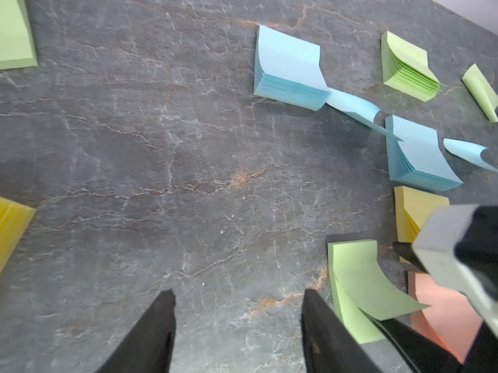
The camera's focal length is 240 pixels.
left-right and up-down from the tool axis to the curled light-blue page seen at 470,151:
right: 33.1 cm / down: 4.0 cm
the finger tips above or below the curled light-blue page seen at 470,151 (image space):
below
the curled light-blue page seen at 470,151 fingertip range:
41.2 cm
